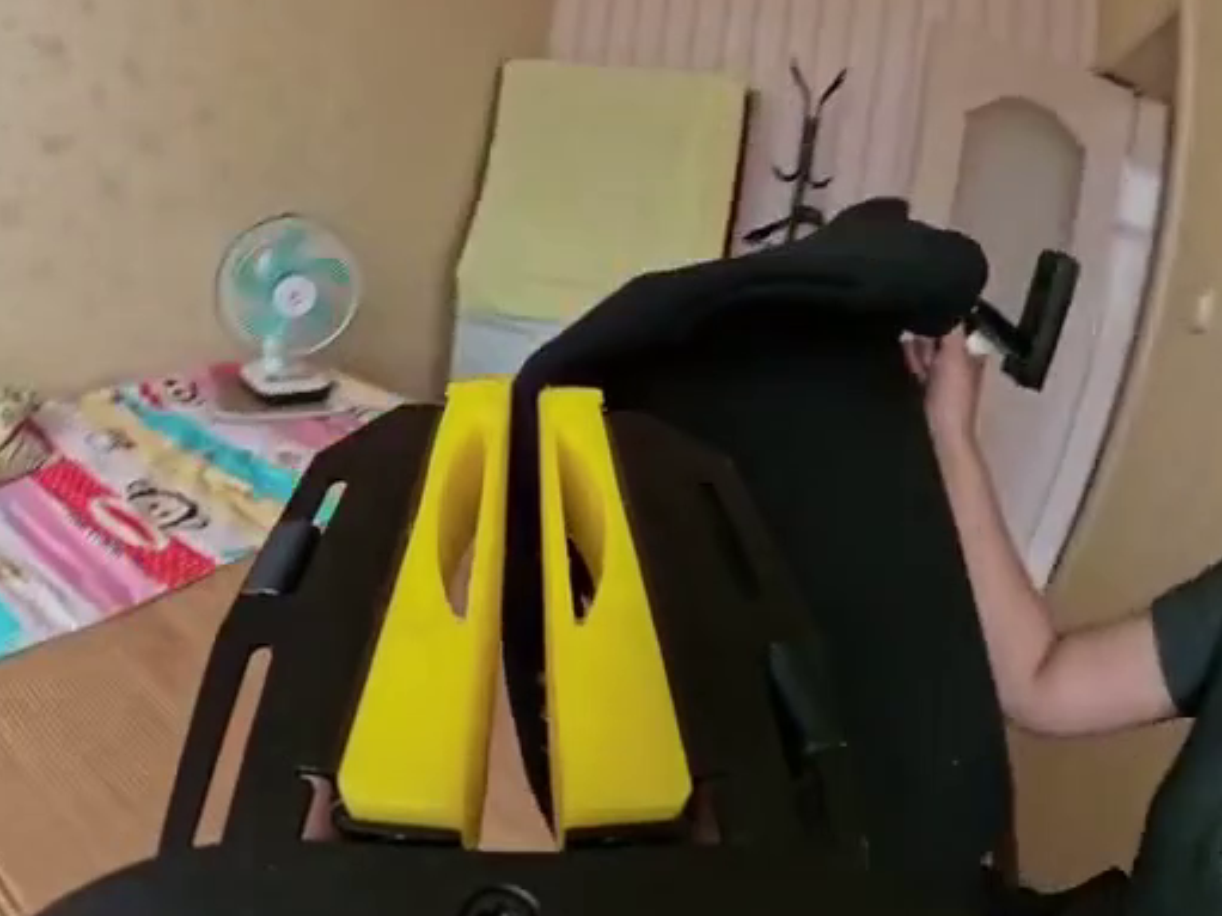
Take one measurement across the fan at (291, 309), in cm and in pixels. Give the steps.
True size ≈ 37.1 cm
Edge pixels: (221, 309), (355, 309)
Size in the image = 355 - 221 = 134 px
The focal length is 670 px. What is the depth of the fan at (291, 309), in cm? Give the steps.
Distance = focal length · true size / size in the image = 670 · 37.1 / 134 = 185.5 cm
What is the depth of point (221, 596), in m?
1.029
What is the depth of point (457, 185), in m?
2.684
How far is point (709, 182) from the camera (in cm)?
242.8
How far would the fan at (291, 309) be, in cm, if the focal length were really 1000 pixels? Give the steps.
Distance = focal length · true size / size in the image = 1000 · 37.1 / 134 = 276.9 cm
